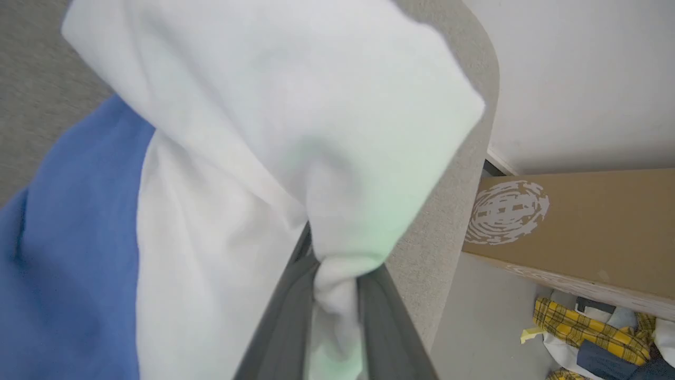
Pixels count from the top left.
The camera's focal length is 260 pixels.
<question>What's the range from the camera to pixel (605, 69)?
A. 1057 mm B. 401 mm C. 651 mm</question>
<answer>B</answer>
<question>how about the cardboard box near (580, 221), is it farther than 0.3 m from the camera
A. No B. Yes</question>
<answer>B</answer>
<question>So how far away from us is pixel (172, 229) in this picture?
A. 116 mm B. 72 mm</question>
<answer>A</answer>
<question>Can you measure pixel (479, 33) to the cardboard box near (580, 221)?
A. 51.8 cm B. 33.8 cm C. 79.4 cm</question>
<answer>A</answer>
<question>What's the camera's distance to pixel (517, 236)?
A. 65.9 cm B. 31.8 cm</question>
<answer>A</answer>
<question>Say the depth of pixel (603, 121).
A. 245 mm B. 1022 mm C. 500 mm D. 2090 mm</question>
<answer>C</answer>
